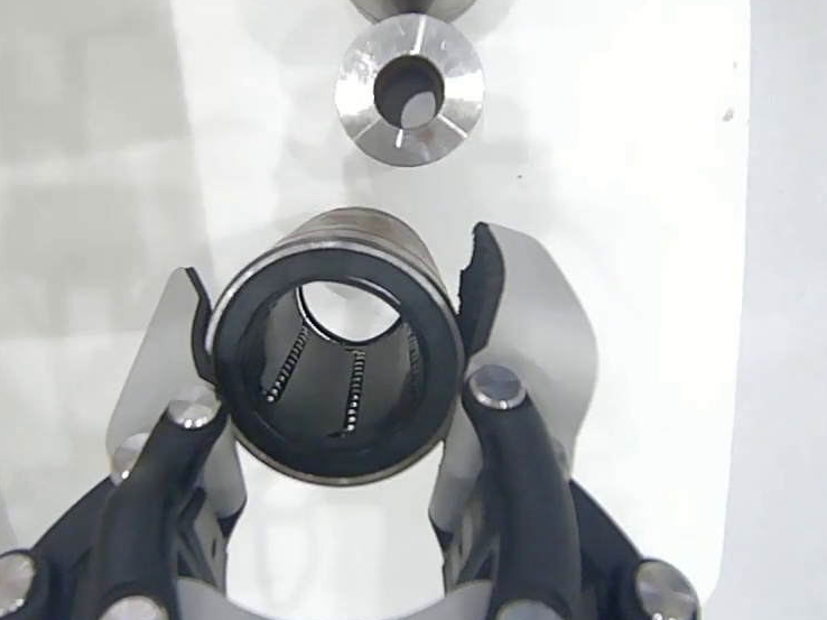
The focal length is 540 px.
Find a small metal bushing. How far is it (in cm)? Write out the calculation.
Location: (406, 89)
Edge pixels: (356, 144), (463, 37)
Size in the image = √((463 − 356)² + (144 − 37)²) = 151 px
Real size ≈ 3.8 cm
Depth = focal length × real size / size in the image = 540 × 3.8 / 151 = 13.6 cm
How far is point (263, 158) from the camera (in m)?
0.195
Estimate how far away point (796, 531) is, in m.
0.776
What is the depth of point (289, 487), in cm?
22.6
